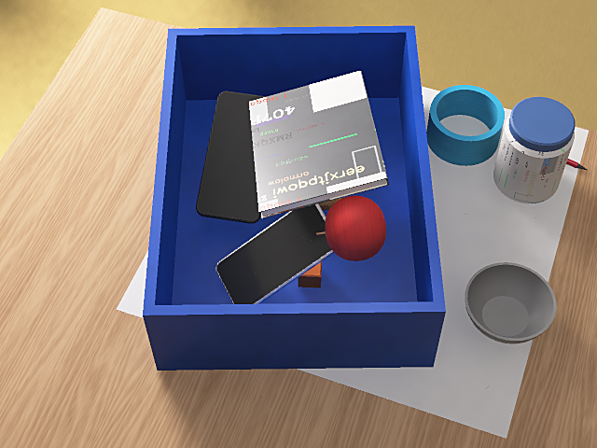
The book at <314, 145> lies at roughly 43.6 inches from the camera.
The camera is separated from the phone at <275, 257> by 44.1 inches.
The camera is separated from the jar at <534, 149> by 44.8 inches.
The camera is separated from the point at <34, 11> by 108.3 inches.
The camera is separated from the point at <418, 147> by 44.0 inches.
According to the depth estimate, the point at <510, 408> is 42.0 inches from the camera.
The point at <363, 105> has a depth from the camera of 44.7 inches.
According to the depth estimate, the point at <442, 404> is 42.1 inches from the camera.
